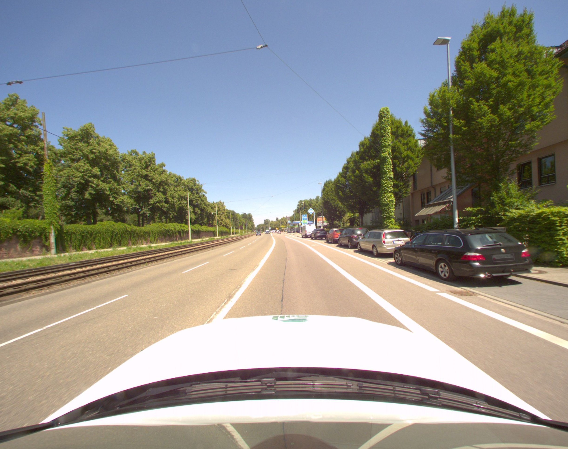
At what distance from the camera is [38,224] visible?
19456 millimetres

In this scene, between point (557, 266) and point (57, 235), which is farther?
point (57, 235)

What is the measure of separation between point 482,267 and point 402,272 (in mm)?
2658

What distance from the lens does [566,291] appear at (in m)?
5.04

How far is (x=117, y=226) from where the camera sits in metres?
28.0

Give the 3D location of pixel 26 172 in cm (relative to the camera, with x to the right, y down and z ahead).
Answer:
(-3187, -637, 2869)

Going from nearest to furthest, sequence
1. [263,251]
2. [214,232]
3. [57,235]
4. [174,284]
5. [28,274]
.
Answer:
[174,284]
[28,274]
[263,251]
[57,235]
[214,232]

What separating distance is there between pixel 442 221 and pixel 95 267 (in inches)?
727

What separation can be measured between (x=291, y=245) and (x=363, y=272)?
1409 centimetres

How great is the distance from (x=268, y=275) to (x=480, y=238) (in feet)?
21.9

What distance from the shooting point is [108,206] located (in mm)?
29390

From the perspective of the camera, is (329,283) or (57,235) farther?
(57,235)

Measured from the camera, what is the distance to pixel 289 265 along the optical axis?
9.77 m

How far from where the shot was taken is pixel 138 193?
41.1 metres

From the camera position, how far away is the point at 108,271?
10.4 metres

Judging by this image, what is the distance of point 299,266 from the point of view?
9306 millimetres

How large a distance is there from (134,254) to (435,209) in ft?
77.7

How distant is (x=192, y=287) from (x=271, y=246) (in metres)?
15.7

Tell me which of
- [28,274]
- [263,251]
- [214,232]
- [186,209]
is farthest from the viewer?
[214,232]

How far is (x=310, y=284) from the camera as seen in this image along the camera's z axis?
6.35 meters

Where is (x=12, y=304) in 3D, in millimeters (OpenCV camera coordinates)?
(-6470, 1882, 5463)

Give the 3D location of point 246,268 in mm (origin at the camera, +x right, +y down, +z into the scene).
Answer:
(-1516, 1751, 9088)

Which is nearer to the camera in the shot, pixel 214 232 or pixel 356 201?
pixel 356 201
